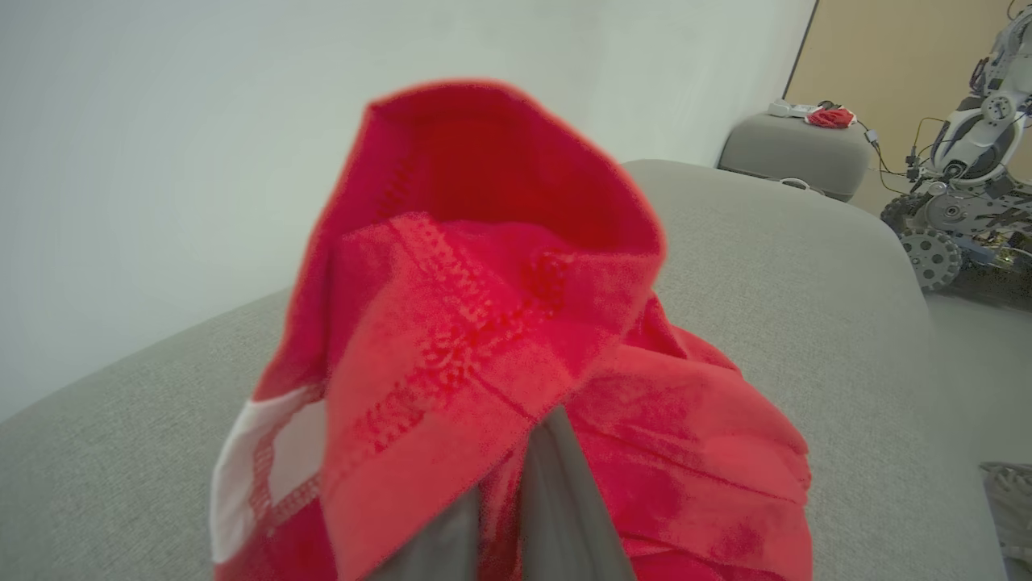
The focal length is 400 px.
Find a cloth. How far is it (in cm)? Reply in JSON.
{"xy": [829, 118], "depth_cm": 146.9}
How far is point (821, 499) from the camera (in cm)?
18.5
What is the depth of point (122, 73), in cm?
23.0
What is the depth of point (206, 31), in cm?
24.9
